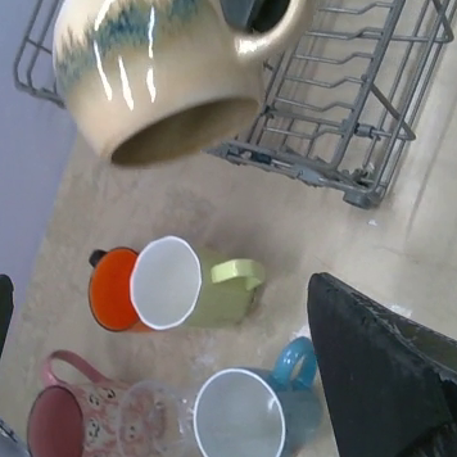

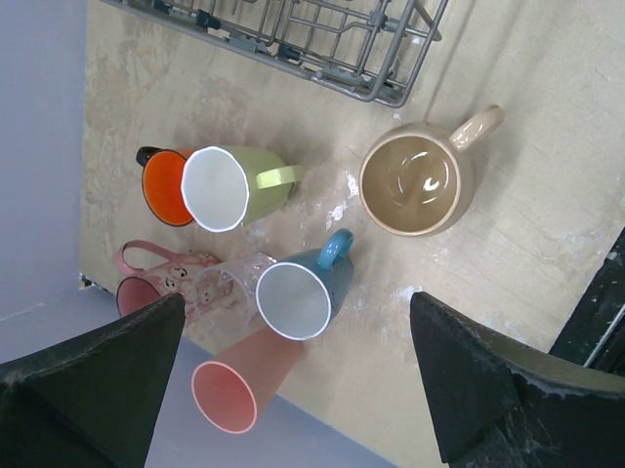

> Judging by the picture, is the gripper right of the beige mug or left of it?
left
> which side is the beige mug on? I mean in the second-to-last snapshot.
left
